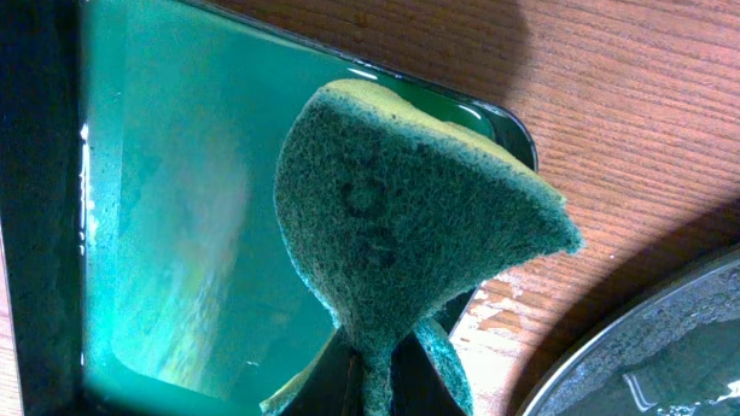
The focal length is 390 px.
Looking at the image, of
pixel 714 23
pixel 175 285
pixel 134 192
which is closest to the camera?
pixel 714 23

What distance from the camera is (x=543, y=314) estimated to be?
0.660 ft

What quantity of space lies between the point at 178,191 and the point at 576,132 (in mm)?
181

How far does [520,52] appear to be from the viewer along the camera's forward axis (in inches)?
5.90

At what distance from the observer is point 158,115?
0.17m

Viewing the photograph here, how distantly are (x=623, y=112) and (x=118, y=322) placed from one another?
0.28 metres

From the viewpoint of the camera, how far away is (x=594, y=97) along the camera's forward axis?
15.4cm

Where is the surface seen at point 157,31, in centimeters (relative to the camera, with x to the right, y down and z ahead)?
(-8.6, -7.1, 15.7)

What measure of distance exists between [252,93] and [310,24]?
3.7cm

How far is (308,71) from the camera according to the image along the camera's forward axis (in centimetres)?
15.8

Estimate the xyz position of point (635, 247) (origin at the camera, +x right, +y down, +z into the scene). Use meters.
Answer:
(0.124, 0.019, 0.180)

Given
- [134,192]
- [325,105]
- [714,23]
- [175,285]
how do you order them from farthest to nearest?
1. [175,285]
2. [134,192]
3. [714,23]
4. [325,105]

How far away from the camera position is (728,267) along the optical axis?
0.17m

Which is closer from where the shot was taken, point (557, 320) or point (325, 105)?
point (325, 105)

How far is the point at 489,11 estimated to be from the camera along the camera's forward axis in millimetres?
145

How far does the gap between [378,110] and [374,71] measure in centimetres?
8.6

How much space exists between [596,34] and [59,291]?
0.27m

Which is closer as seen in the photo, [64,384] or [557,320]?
[557,320]

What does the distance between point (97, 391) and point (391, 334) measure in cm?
26.3

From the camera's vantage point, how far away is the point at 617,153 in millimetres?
162

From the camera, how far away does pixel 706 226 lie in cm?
17.2

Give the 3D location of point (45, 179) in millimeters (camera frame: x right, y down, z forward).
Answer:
(-138, -12, 167)

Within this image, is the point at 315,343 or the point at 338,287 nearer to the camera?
the point at 338,287
